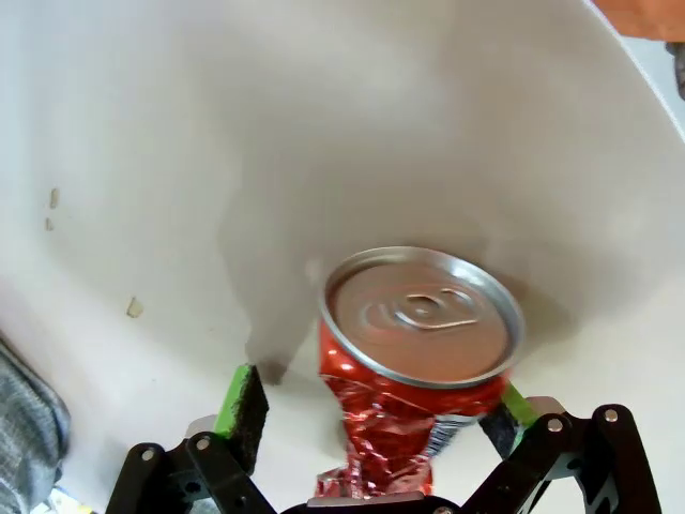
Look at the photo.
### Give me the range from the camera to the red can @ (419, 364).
Close to 9.0 centimeters.

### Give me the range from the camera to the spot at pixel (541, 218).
Close to 10.6 centimeters.

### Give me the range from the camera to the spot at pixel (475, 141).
Close to 10.0 centimeters.

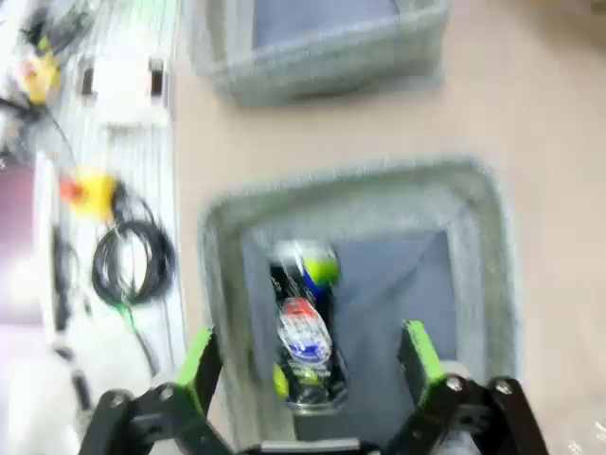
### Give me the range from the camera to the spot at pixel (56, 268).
Close to 54.6 centimeters.

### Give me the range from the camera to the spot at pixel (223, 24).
Close to 32.1 centimeters.

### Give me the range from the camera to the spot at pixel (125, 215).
Close to 51.8 centimeters.

